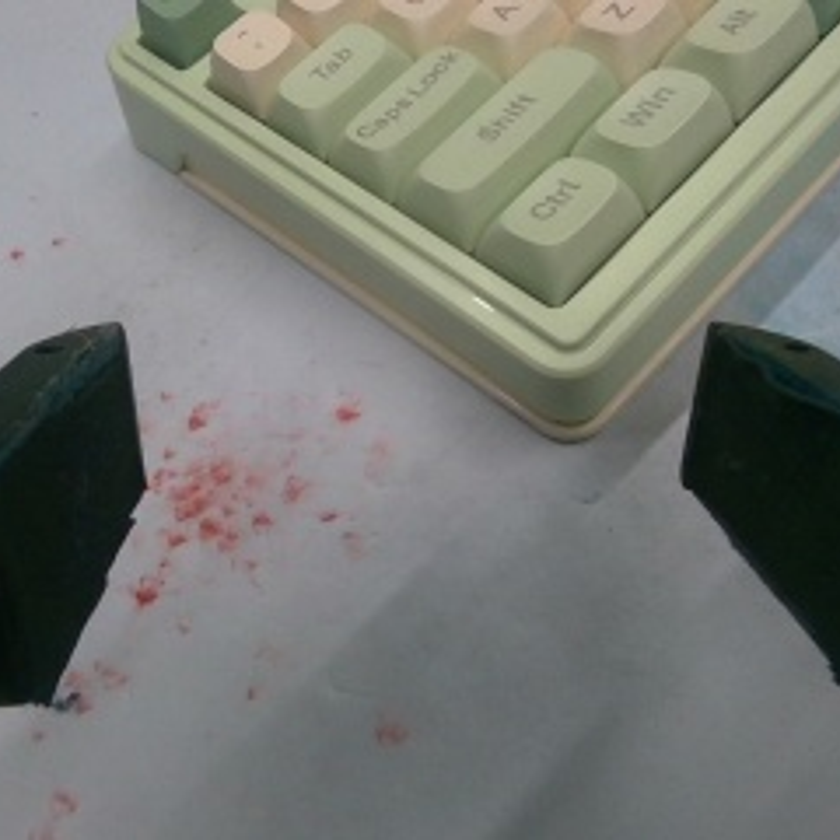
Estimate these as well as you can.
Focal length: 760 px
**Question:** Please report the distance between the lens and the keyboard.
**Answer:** ~5.0 in

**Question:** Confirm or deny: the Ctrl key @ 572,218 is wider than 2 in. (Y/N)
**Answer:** N

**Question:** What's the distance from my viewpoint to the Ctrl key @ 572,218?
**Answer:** ~4.6 in

